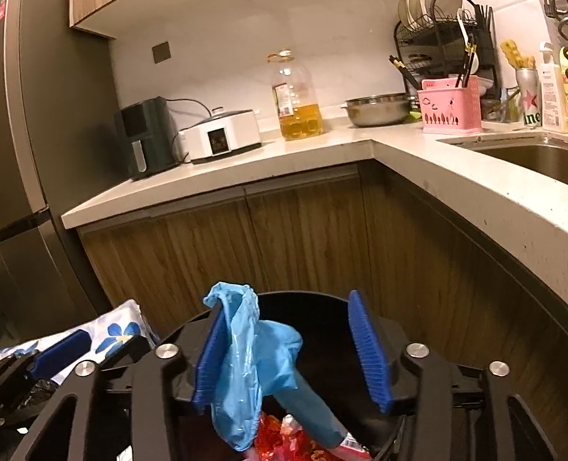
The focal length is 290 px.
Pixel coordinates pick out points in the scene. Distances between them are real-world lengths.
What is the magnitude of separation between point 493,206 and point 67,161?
115.1cm

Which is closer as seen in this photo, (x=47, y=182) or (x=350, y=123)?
(x=47, y=182)

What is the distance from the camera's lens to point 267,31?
1.020m

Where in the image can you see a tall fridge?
(2, 137)

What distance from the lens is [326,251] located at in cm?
78.3

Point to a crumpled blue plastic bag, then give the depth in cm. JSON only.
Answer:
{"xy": [244, 379], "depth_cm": 9.5}

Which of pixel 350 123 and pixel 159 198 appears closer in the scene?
pixel 159 198

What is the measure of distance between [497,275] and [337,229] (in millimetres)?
517

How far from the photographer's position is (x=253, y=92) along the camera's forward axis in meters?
1.120

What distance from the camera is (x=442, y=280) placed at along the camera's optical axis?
1.397 ft

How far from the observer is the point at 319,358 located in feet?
1.008

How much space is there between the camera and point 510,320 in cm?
22.7

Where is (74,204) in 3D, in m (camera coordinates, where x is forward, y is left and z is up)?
(0.823, 0.742, 0.089)

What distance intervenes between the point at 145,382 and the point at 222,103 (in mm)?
1244

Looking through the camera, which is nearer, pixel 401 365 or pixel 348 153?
pixel 401 365

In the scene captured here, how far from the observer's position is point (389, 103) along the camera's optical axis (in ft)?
2.939

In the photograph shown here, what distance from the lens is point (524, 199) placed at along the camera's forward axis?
0.174m

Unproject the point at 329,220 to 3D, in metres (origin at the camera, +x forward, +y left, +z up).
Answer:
(0.750, -0.119, 0.025)

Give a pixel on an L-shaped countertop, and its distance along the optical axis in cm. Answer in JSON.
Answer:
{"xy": [533, 218], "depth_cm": 15.4}

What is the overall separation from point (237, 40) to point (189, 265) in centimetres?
94.9
